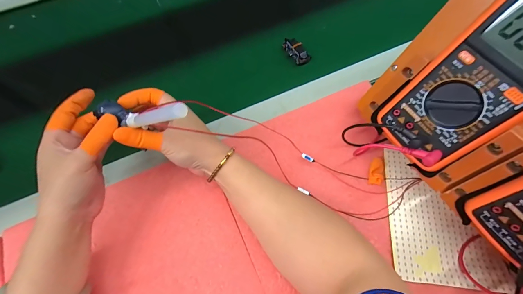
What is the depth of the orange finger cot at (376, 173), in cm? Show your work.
Edge pixels: (376, 157), (376, 184)
Physical size: about 3.6 cm
Size in the image = 184 - 157 = 27 px
Focal length: about 250 px
Distance from the camera = focal length * physical size / size in the image = 250 * 3.6 / 27 = 33.3 cm
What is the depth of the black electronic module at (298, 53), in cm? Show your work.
Edge pixels: (285, 38), (306, 63)
Physical size: about 5.6 cm
Size in the image = sqrt((306 - 285)^2 + (63 - 38)^2) = 33 px
Distance from the camera = focal length * physical size / size in the image = 250 * 5.6 / 33 = 42.4 cm
